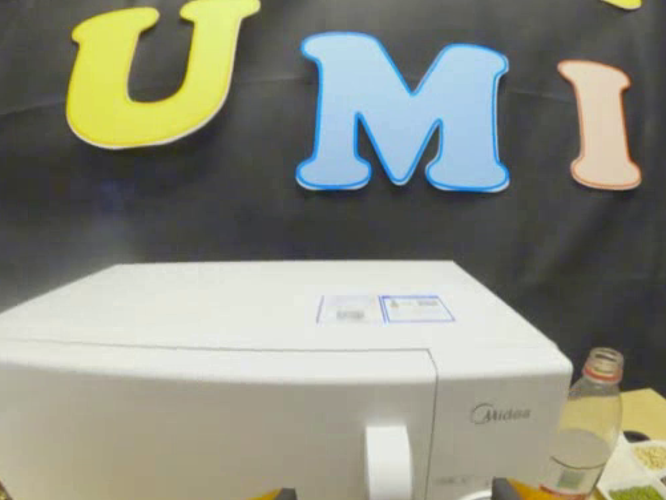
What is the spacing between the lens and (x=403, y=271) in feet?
1.44

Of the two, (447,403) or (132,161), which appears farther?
(132,161)

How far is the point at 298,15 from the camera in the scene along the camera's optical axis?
2.164ft

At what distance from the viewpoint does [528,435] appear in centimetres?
19.5

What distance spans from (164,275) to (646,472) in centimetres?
63.1

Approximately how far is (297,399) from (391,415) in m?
0.05

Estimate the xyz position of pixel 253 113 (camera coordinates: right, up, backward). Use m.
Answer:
(-0.137, 0.259, -0.669)

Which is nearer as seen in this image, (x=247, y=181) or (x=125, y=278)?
(x=125, y=278)

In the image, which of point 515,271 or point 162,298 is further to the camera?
point 515,271

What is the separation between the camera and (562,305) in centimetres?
72.0

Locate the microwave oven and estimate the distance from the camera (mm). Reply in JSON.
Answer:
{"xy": [258, 427], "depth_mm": 200}

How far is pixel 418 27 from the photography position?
2.216 ft

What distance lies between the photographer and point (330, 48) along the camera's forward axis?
0.66 meters

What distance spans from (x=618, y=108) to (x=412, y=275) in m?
0.70

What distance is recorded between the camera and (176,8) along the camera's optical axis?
25.18 inches

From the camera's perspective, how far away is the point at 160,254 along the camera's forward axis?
0.68 metres

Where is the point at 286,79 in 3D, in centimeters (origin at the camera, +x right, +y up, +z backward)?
(-8.6, 33.0, -66.6)

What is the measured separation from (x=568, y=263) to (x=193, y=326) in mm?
707
